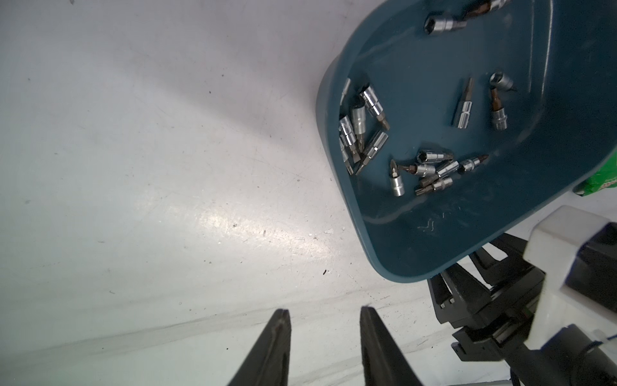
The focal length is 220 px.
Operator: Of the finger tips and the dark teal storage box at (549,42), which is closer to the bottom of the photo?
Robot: The finger tips.
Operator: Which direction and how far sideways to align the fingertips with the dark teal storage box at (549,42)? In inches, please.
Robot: Right 8.2 in.
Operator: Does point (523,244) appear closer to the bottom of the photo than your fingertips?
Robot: No.
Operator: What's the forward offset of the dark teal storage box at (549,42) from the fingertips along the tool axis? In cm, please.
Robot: Approx. 16.3 cm.
